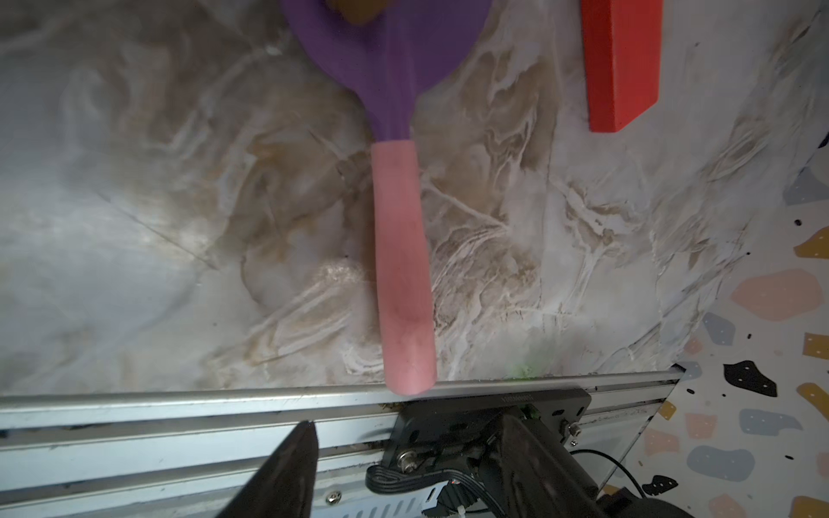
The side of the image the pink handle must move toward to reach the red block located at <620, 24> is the right.
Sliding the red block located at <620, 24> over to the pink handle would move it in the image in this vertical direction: down.
